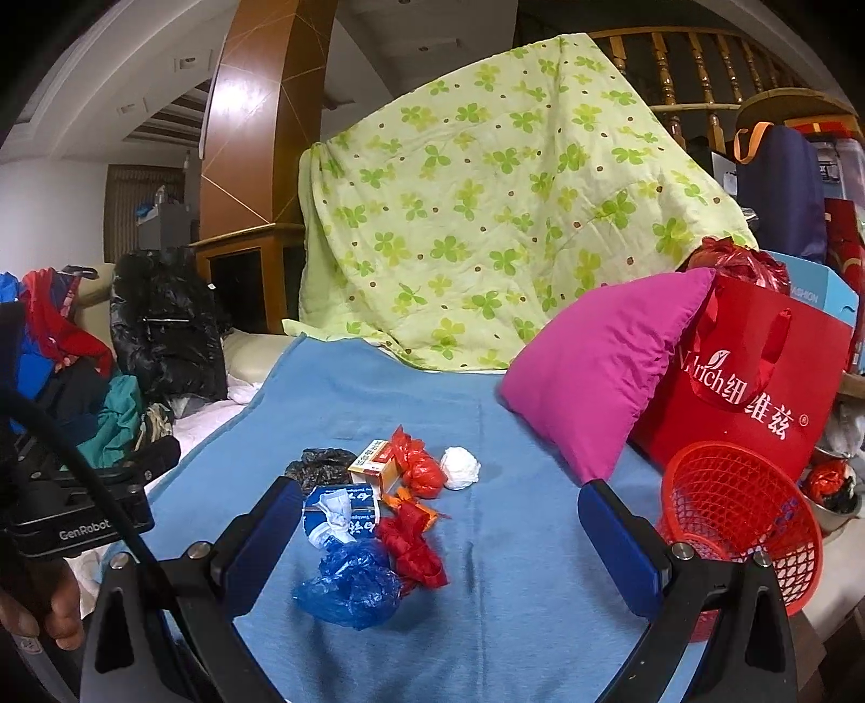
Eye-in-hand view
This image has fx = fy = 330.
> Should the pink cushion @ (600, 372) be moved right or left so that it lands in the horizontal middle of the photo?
Left.
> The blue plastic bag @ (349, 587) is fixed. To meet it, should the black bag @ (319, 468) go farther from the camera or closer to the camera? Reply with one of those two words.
Closer.
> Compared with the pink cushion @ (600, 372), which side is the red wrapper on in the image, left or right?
Left.
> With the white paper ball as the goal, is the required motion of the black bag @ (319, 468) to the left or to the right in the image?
Right.
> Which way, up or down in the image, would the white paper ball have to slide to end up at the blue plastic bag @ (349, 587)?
Down.
